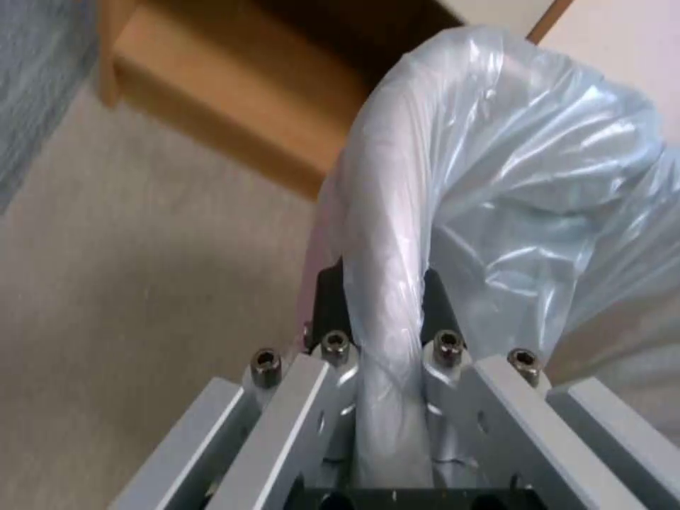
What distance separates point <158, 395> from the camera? ~33.5 centimeters
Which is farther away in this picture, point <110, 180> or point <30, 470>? point <110, 180>
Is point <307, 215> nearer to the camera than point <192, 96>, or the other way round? point <192, 96>
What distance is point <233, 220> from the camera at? ~45.1 centimeters
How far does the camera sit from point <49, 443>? ~28.4 centimeters
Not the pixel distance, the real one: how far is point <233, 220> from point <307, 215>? ~11.0 centimeters
